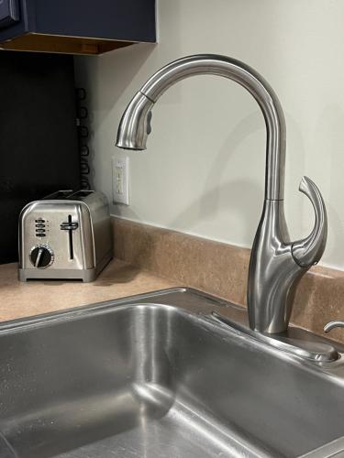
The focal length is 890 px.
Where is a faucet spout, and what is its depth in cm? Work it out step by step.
Pixel: (271, 230)
Edges: (183, 59), (287, 323)
Span in pixels = √((287 − 183)² + (323 − 59)²) = 284 px
Real span ≈ 44.3 cm
Depth = focal length × real span ÷ span in pixels = 890 × 44.3 ÷ 284 = 138.8 cm
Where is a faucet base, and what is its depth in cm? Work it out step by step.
Pixel: (287, 343)
Edges: (212, 316), (338, 358)
Span in pixels = √((338 − 212)² + (358 − 316)²) = 133 px
Real span ≈ 20.5 cm
Depth = focal length × real span ÷ span in pixels = 890 × 20.5 ÷ 133 = 137.2 cm
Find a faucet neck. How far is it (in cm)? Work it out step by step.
Pixel: (252, 87)
Edges: (184, 58), (283, 151)
Span in pixels = √((283 − 184)² + (151 − 58)²) = 136 px
Real span ≈ 21.2 cm
Depth = focal length × real span ÷ span in pixels = 890 × 21.2 ÷ 136 = 138.7 cm
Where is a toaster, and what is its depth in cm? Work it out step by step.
Pixel: (65, 236)
Edges: (19, 267), (108, 208)
Span in pixels = √((108 − 19)² + (267 − 208)²) = 107 px
Real span ≈ 21.2 cm
Depth = focal length × real span ÷ span in pixels = 890 × 21.2 ÷ 107 = 176.3 cm
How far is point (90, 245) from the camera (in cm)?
176.1
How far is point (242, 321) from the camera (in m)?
1.492
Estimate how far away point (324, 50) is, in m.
1.418
